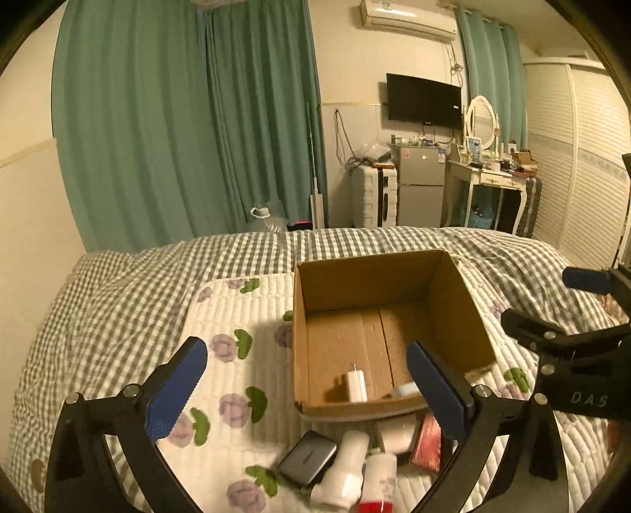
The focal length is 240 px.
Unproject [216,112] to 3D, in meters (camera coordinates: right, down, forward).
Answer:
(-0.778, -1.355, 1.663)

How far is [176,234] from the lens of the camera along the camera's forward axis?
49.83 inches

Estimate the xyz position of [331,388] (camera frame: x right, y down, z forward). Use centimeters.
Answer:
(3.4, 15.9, 29.9)

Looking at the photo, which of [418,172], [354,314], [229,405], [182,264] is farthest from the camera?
[418,172]

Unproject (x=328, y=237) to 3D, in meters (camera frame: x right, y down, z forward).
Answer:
(0.050, -0.076, 0.561)

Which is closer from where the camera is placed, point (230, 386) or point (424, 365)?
point (424, 365)

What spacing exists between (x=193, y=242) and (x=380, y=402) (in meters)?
0.550

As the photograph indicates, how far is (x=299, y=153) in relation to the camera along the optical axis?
6.436 feet

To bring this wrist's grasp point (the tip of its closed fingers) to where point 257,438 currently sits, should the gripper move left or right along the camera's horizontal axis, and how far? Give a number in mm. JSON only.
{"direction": "left", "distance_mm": 60}

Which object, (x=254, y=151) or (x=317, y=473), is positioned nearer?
(x=317, y=473)

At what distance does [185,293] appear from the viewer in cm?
40.4

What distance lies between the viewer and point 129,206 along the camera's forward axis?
914 mm

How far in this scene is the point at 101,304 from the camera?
323 mm

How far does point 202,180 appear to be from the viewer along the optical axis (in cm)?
161.2

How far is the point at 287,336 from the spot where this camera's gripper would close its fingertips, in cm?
24.2

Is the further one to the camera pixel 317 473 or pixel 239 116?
pixel 239 116

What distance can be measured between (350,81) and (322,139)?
1.961ft

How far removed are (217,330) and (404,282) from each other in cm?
29.7

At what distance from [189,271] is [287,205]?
1813 mm

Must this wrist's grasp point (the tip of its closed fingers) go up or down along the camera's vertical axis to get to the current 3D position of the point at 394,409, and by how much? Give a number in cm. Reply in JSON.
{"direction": "down", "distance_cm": 10.4}

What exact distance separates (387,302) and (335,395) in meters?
0.171

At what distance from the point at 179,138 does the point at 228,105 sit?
75.7cm

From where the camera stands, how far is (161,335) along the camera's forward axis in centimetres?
31.6

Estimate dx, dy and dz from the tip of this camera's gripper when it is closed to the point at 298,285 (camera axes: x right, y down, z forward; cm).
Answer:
(-1.0, -1.6, 17.5)

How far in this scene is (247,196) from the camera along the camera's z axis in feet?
7.032

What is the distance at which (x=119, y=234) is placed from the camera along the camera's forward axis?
2.847 feet

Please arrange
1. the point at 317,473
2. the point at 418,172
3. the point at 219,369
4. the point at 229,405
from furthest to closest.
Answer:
1. the point at 418,172
2. the point at 219,369
3. the point at 229,405
4. the point at 317,473
